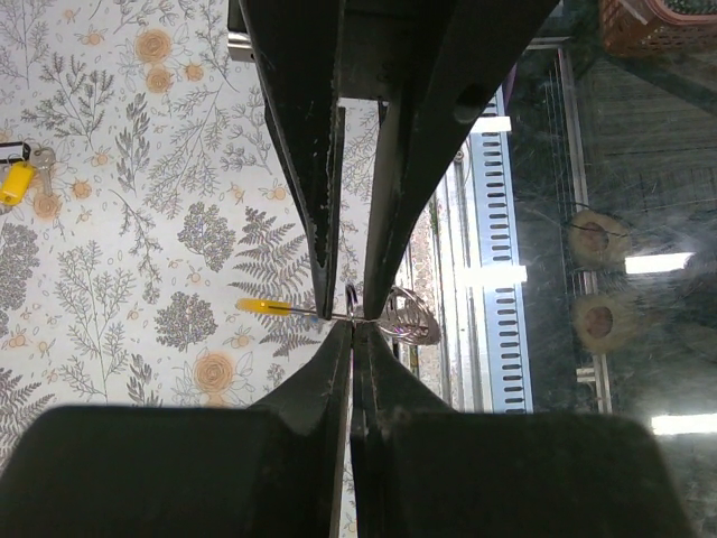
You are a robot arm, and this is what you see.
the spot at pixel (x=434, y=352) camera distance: 17.2in
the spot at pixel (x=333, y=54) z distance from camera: 3.4in
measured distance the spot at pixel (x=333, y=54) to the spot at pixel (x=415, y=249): 14.5in
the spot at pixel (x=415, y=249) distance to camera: 17.7in
